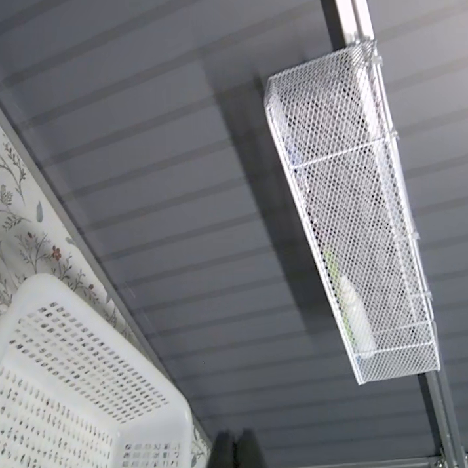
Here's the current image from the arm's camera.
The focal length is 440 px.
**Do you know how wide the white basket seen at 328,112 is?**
Close to 0.11 m.

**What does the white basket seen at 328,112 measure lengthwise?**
Around 0.39 m long.

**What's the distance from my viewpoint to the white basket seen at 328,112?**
It's roughly 0.42 m from the lens.

